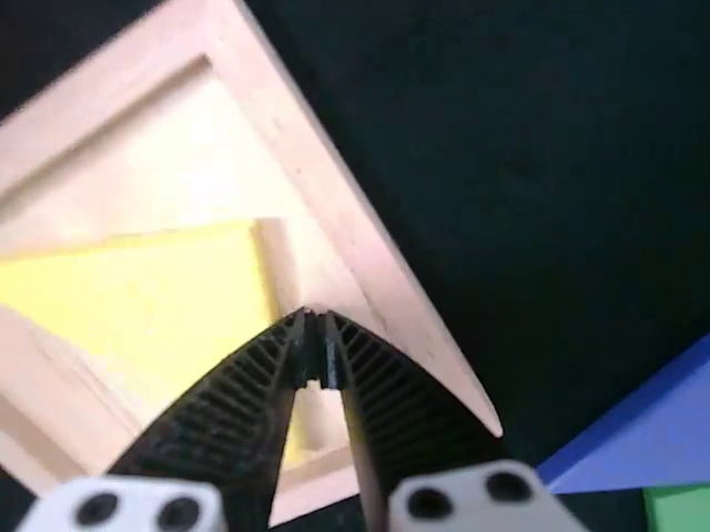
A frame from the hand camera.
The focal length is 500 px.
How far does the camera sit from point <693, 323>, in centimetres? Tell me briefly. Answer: In this image, the depth of point <693, 323> is roughly 12.3 cm.
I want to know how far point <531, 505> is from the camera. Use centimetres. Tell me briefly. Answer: Relative to the camera, point <531, 505> sits at a depth of 7.1 cm.
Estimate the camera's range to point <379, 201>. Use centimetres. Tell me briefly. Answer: The camera sees point <379, 201> at a depth of 11.2 cm.
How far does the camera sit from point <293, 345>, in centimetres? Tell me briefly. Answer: From where the picture was taken, point <293, 345> is about 11.4 cm away.
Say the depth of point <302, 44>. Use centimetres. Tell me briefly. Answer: The camera is separated from point <302, 44> by 10.0 cm.
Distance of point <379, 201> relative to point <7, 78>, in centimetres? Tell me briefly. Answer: Point <379, 201> lies at a distance from point <7, 78> of about 8.3 cm.
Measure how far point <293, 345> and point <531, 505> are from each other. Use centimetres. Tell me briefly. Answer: distance from point <293, 345> to point <531, 505> is roughly 6.1 cm
